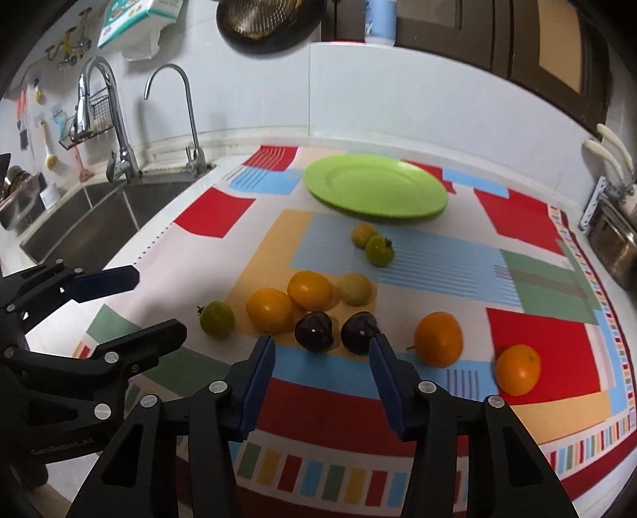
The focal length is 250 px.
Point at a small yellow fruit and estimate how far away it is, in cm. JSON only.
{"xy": [363, 232], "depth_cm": 24.1}
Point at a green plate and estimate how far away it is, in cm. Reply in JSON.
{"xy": [363, 184], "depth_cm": 35.5}
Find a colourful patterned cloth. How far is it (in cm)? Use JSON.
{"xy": [501, 261], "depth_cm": 24.7}
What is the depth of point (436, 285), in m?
0.219
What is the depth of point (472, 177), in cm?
39.9
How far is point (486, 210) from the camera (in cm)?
33.6
